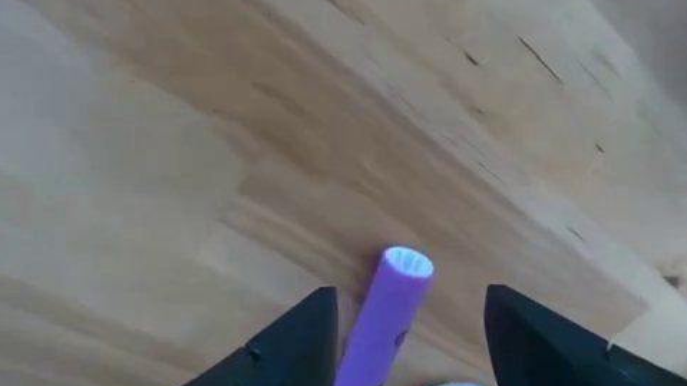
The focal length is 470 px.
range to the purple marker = 15.2 centimetres
